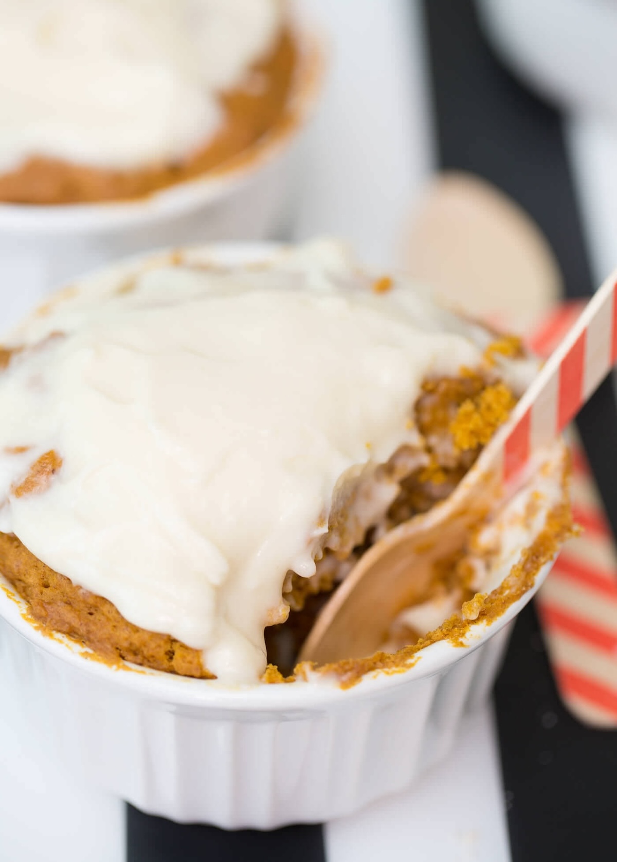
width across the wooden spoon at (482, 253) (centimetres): 3.4
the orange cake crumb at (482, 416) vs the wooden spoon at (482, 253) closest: orange cake crumb
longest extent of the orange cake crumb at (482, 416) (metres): 0.011
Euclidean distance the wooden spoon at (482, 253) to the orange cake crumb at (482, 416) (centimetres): 9.2
